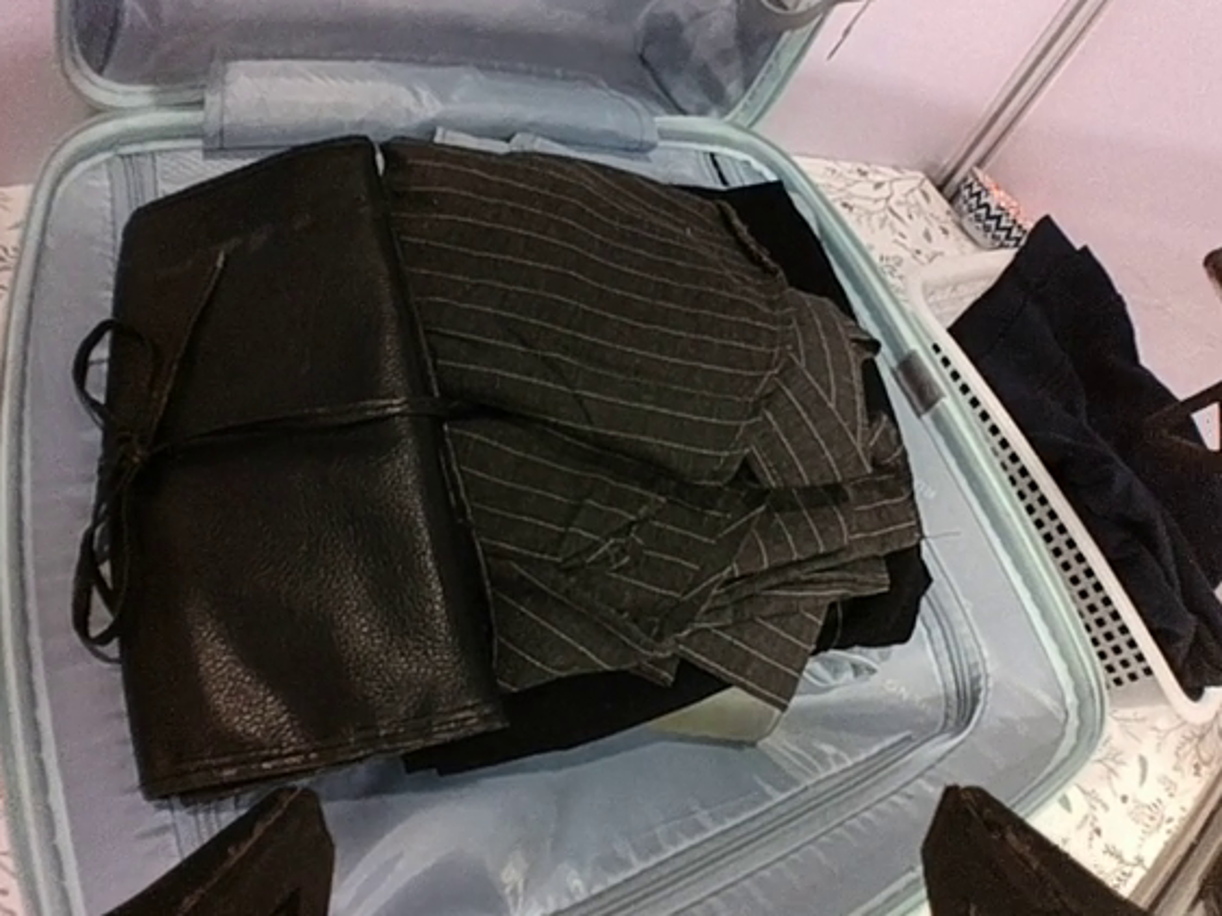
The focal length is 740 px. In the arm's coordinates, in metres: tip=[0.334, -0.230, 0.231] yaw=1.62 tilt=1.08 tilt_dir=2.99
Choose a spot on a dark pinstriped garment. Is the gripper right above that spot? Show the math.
Dark pinstriped garment: at (634, 387)
Spot straight below the gripper: (466, 871)
Error right in the image ≈ 0.030 m
Error up in the image ≈ 0.152 m
Image right, in the arm's axes = (cos(yaw), sin(yaw)) = (cos(1.62), sin(1.62)) = (-0.049, 0.999)
Image up, in the arm's axes = (-sin(yaw), cos(yaw)) = (-0.999, -0.049)
Move = error right × image right + error up × image up = 0.030 × (-0.049, 0.999) + 0.152 × (-0.999, -0.049) = (-0.153, 0.023) m
Target = tip + move = (0.334, -0.230) + (-0.153, 0.023) = (0.181, -0.207) m
Distance to move = √((-0.153)² + 0.023²) = 0.155 m
Lined up (within 0.02 m)? 0.155 ≥ 0.02, so no
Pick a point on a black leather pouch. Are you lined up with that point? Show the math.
Black leather pouch: at (265, 495)
Spot straight below the gripper: (466, 871)
Error right in the image ≈ -0.078 m
Error up in the image ≈ 0.097 m
Image right, in the arm's axes = (cos(yaw), sin(yaw)) = (cos(1.62), sin(1.62)) = (-0.049, 0.999)
Image up, in the arm's axes = (-sin(yaw), cos(yaw)) = (-0.999, -0.049)
Move = error right × image right + error up × image up = -0.078 × (-0.049, 0.999) + 0.097 × (-0.999, -0.049) = (-0.093, -0.083) m
Target = tip + move = (0.334, -0.230) + (-0.093, -0.083) = (0.241, -0.313) m
Distance to move = √((-0.093)² + (-0.083)²) = 0.125 m
Lined up (within 0.02 m)? 0.125 ≥ 0.02, so no
